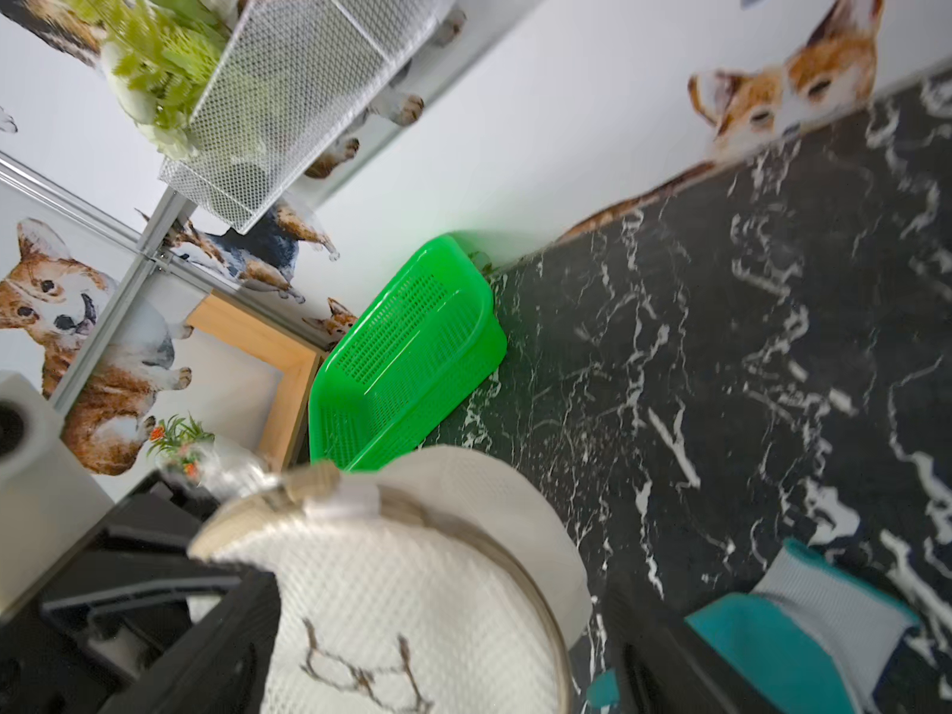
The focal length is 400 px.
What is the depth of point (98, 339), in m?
0.723
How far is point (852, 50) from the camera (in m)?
0.386
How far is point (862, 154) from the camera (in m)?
0.374
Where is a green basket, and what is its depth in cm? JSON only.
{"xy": [420, 350], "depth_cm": 72.7}
